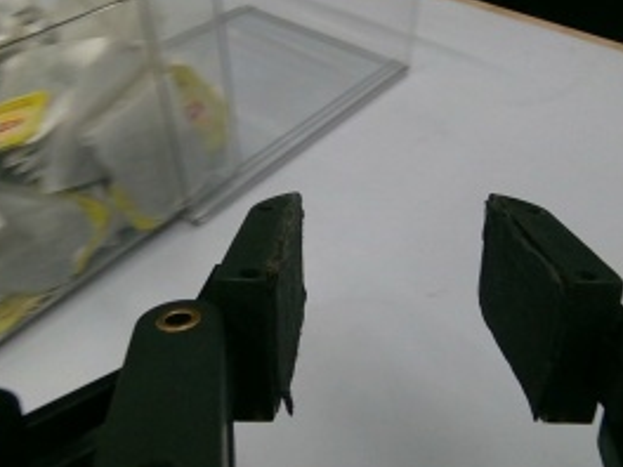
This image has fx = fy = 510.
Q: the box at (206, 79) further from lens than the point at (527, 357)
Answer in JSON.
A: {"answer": true}
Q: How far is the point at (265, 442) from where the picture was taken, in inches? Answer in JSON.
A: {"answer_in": 6.8}
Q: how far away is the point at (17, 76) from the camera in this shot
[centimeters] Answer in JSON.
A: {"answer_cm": 16.9}
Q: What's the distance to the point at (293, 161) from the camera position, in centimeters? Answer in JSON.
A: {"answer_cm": 27.2}
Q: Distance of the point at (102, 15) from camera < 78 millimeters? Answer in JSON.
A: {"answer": false}
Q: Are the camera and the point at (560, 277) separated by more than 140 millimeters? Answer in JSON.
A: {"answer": false}
